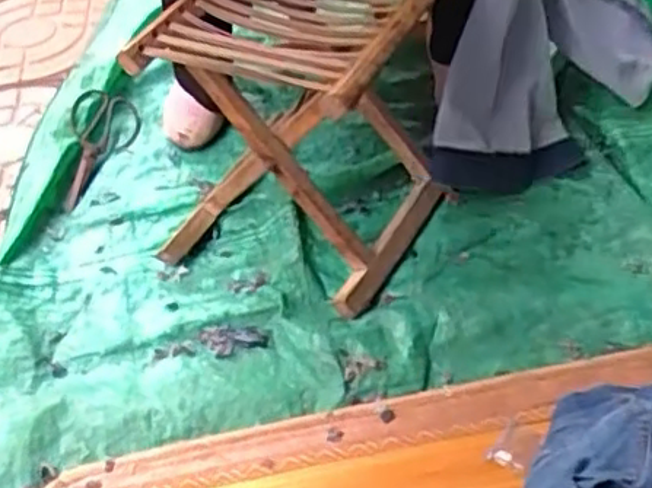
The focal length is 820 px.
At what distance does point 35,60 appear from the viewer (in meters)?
1.432

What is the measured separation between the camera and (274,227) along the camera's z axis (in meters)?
1.028

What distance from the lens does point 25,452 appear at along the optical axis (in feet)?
2.759

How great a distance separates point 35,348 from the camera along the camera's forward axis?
3.126 ft

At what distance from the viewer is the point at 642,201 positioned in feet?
3.372

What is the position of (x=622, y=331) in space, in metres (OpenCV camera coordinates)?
(0.323, 0.095, 0.902)

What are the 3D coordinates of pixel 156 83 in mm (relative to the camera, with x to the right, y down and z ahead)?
(-272, -258, 1306)

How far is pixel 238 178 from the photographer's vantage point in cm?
106.5

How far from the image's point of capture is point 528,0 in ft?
3.672

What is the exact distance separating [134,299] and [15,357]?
152mm

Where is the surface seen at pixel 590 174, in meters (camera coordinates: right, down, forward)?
(0.343, -0.091, 1.068)

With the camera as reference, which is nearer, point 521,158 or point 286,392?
point 286,392

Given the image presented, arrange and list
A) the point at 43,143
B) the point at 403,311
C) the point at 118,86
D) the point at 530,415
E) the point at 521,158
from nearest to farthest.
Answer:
1. the point at 530,415
2. the point at 403,311
3. the point at 521,158
4. the point at 43,143
5. the point at 118,86

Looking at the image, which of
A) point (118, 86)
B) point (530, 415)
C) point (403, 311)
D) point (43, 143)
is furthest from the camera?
point (118, 86)

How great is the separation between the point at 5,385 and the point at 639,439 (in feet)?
2.164

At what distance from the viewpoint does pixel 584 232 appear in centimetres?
102.5

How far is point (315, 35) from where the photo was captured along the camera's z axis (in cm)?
86.3

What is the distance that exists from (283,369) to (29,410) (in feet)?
0.914

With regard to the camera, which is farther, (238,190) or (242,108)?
(238,190)

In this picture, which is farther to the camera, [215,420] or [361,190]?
[361,190]

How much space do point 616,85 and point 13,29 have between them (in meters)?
1.078

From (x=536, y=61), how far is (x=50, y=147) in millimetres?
703
